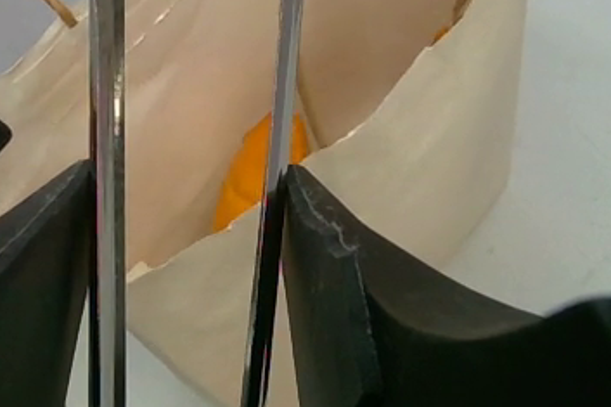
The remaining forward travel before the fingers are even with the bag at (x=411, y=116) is 8.9 cm.
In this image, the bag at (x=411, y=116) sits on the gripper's right.
